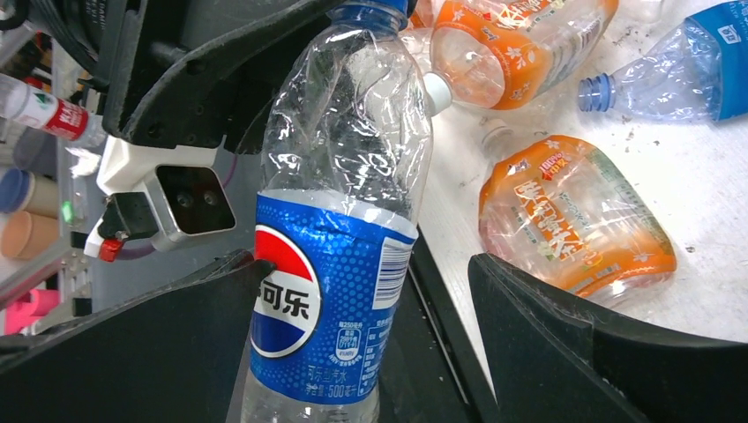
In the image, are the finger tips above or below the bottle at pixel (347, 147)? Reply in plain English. The finger tips appear below the bottle at pixel (347, 147) in the image.
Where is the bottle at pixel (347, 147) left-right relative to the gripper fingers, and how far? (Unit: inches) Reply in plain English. Looks like 0.2 inches to the left.
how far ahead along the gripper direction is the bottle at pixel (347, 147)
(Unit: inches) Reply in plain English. About 0.9 inches.
